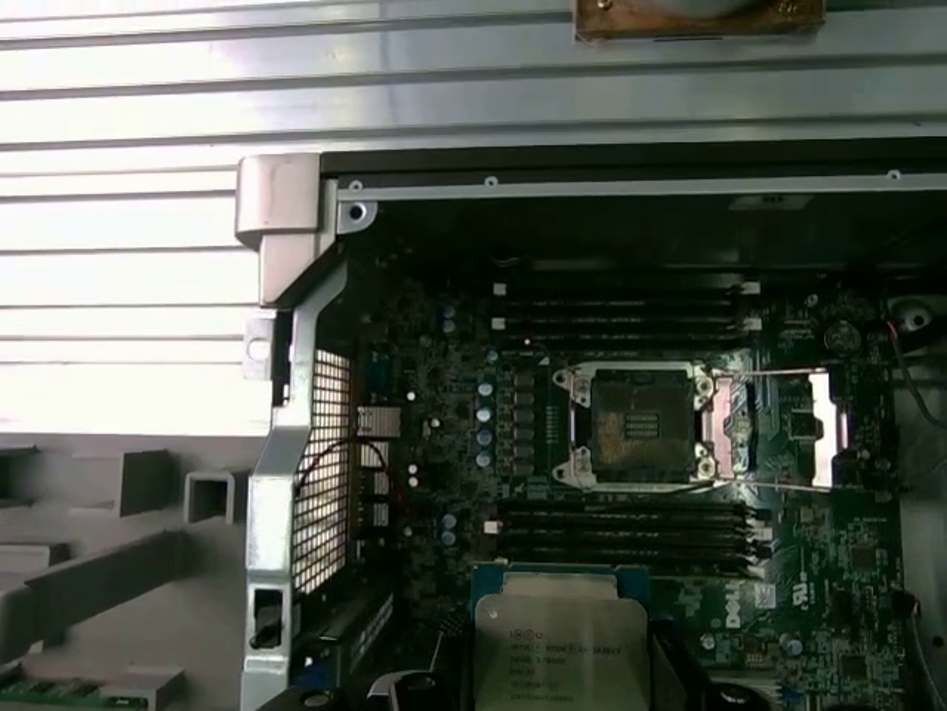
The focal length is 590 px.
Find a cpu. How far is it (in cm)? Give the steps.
Pixel: (561, 642)
Edge pixels: (474, 641), (650, 641)
Span in pixels = 650 - 474 = 176 px
Actual span: about 4.4 cm
Depth = focal length * actual span / span in pixels = 590 * 4.4 / 176 = 14.8 cm
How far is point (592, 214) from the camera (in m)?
0.224
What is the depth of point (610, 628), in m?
0.145
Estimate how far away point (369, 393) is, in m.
0.342
